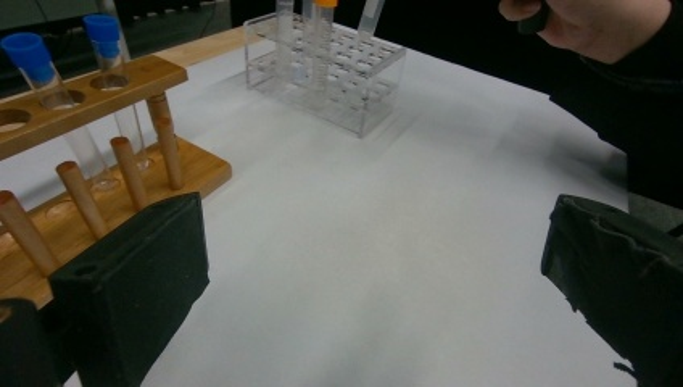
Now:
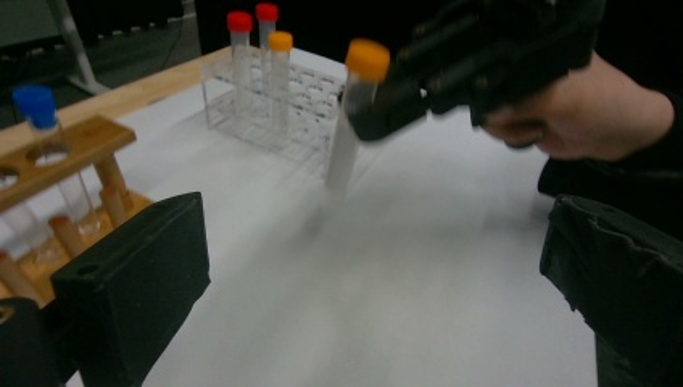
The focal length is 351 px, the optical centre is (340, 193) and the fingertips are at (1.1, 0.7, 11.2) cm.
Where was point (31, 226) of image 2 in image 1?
[90, 152]
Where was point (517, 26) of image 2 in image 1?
out of view
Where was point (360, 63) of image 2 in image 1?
out of view
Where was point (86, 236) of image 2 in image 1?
[140, 170]
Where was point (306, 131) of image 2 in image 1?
[344, 92]
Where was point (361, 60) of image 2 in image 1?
out of view
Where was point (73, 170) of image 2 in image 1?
[130, 102]
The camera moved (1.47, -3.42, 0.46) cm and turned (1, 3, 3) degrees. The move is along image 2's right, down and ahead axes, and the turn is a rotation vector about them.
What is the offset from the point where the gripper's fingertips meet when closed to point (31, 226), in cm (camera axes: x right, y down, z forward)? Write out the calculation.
In image 1: (90, 152)
Lens distortion: small
With the camera's turn undone = (90, 152) rotated by (-1, -3, -3) degrees = (60, 171)
Parallax in y = 171 - 226 = -55 px
Pixels from centre = 171 - 193 = -22 px
Depth = (focal length * move down - pixels from centre * move ahead) / parallax = (351 * (-3.42) - (-22) * 0.46) / (-55) = (-1200.42 - (-10.12)) / (-55) = -1190.3 / (-55) = 21.6 cm
Right of the camera ~ -19.3 cm
Down from the camera ~ 2.1 cm
From the fingertips = (right, down, depth) - fingertips = (-19.3, 2.1, 21.6) - (1.1, 0.7, 11.2) = (-20.4, 1.4, 10.4) cm
Would closing now pinch that exact spot? no
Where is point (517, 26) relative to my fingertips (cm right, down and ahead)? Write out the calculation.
In image 1: out of view, so can't triangulate
Depth by eye ~ 18.2 cm
Right of the camera ~ 9.3 cm
Down from the camera ~ -8.8 cm
From the fingertips = (right, down, depth) - fingertips = (9.3, -8.8, 18.2) - (1.1, 0.7, 11.2) = (8.2, -9.5, 7.0) cm
Would closing now pinch that exact spot? no
